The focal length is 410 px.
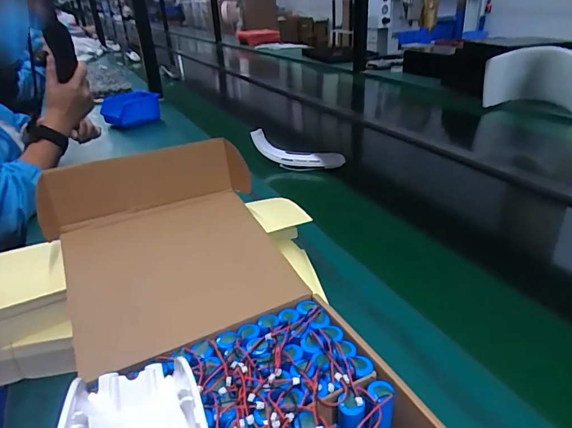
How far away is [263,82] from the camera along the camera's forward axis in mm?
1812

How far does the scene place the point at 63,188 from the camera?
1.401 feet

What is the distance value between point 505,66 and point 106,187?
115.2 cm

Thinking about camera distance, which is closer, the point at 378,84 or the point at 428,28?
the point at 378,84

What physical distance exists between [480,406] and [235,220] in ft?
0.971

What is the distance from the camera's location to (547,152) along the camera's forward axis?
116.1 cm

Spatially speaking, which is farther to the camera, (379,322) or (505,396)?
(379,322)

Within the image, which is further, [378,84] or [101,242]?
[378,84]

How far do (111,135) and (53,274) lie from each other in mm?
864

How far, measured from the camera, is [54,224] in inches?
17.18

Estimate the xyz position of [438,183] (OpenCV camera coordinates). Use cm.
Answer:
(54.6, -10.9, 143.5)

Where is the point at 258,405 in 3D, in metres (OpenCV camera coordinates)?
(-0.018, 0.128, 0.273)

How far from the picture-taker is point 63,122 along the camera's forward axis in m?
0.762

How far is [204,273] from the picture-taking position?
0.451m

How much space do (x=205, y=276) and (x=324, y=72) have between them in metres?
1.892

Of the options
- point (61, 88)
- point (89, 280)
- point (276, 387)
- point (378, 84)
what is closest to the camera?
point (276, 387)

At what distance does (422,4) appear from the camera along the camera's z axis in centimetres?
236.7

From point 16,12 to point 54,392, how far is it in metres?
1.201

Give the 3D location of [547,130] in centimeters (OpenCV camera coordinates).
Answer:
(74.5, -23.9, 113.3)

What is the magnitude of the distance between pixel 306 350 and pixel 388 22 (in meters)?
2.441

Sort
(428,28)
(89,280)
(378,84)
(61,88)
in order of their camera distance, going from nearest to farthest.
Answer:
(89,280) → (61,88) → (378,84) → (428,28)

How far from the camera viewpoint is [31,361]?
0.385 metres

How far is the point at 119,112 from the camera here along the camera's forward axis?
3.880 feet
